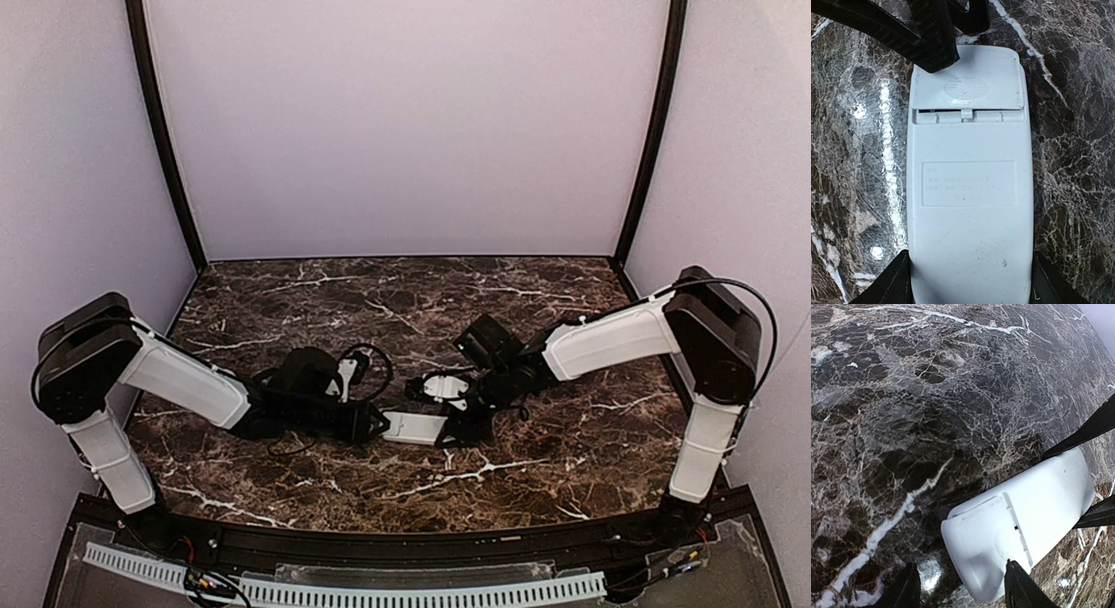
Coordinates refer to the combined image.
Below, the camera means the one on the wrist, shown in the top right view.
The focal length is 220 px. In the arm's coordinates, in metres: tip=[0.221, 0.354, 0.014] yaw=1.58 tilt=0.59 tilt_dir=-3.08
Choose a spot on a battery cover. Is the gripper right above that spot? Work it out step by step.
Battery cover: pixel (968, 85)
Going straight down, the gripper lands at: (971, 262)
Offset right in the image ≈ 0.000 m
Offset up in the image ≈ 0.079 m
Image right, in the arm's axes = (cos(yaw), sin(yaw)) = (cos(1.58), sin(1.58)) = (-0.009, 1.000)
Image up, in the arm's axes = (-sin(yaw), cos(yaw)) = (-1.000, -0.009)
Move = offset right × image right + offset up × image up = 0.000 × (-0.009, 1.000) + 0.079 × (-1.000, -0.009) = (-0.079, -0.001) m
New position = tip + move = (0.221, 0.354) + (-0.079, -0.001) = (0.142, 0.353) m
Distance to move = √((-0.079)² + (-0.001)²) = 0.079 m
Lined up (within 0.02 m)? 0.079 ≥ 0.02, so no
